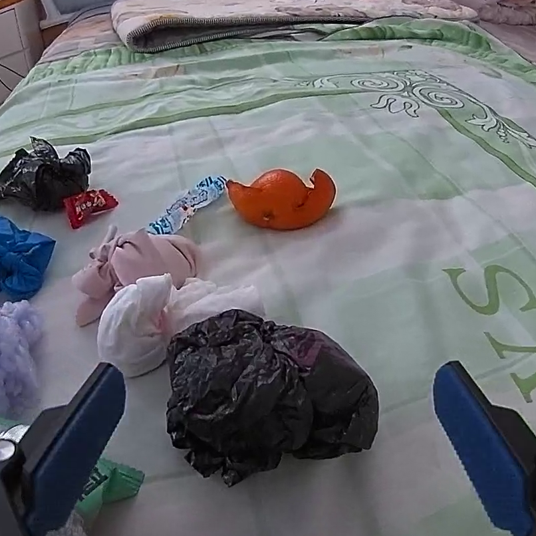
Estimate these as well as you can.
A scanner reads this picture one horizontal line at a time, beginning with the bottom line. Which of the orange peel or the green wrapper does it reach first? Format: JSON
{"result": "the green wrapper"}
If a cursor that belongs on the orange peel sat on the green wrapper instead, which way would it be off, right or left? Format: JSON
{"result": "left"}
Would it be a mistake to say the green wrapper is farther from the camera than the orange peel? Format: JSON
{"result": "yes"}
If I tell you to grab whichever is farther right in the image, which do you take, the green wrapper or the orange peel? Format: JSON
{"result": "the orange peel"}
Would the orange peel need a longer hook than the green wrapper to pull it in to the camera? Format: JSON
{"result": "yes"}
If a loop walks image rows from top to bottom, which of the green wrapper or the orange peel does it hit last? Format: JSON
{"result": "the green wrapper"}
